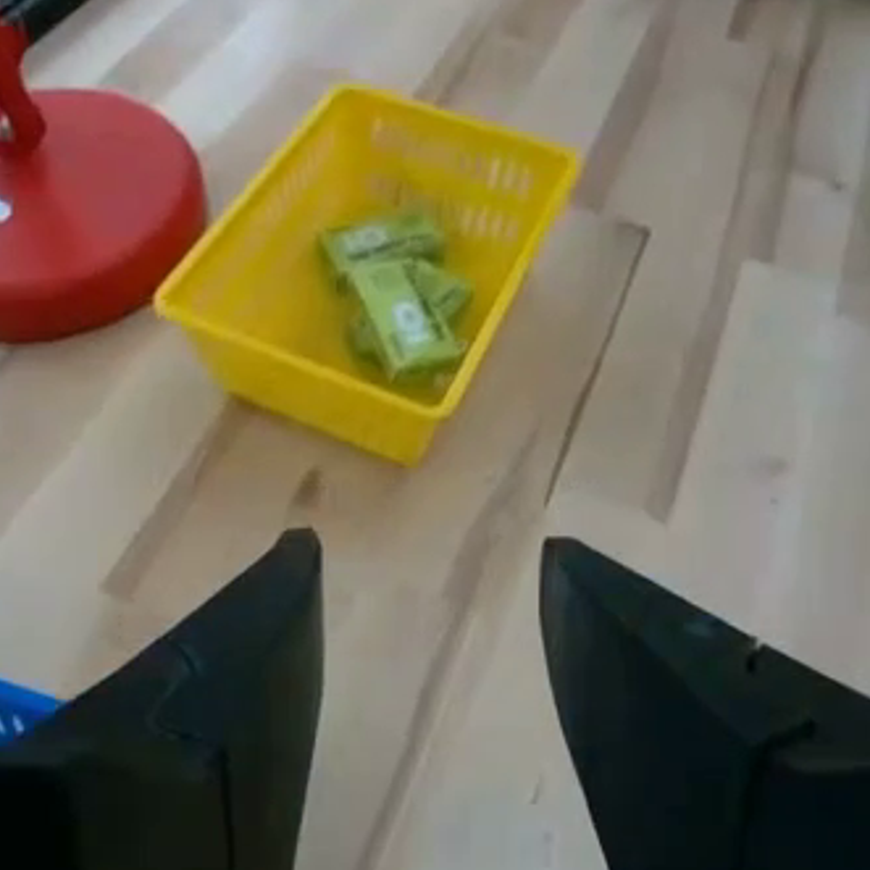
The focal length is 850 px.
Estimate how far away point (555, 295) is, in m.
0.395
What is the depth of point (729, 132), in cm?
46.4
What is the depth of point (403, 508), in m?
0.329
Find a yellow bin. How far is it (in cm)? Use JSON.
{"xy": [382, 153], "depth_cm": 39.7}
